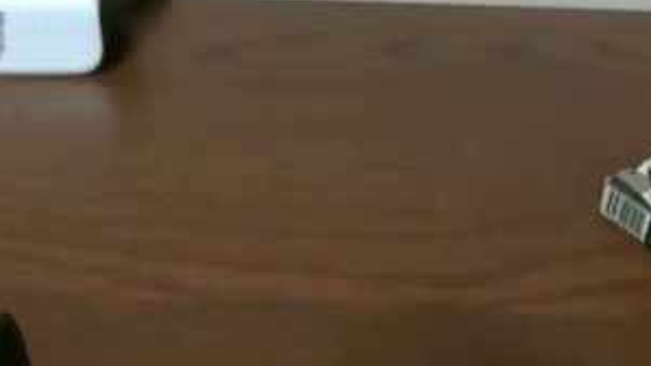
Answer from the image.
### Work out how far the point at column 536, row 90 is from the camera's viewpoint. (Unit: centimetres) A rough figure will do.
48 centimetres

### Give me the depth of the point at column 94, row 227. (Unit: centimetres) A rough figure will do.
38 centimetres

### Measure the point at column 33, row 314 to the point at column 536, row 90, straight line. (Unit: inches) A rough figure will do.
13 inches

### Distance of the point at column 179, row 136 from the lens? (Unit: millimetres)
443 millimetres

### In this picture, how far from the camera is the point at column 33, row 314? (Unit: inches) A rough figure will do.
13 inches

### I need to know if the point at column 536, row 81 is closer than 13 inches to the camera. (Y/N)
N

